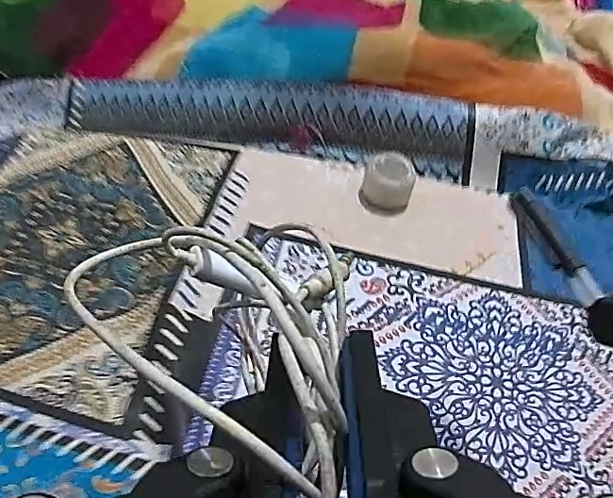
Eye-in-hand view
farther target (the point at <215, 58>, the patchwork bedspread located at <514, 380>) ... The point at <215, 58>.
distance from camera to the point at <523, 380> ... 32.0 cm.
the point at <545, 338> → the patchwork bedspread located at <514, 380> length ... 4.4 cm.
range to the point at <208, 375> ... 29.5 cm.
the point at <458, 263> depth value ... 38.0 cm.
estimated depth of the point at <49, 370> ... 28.5 cm.
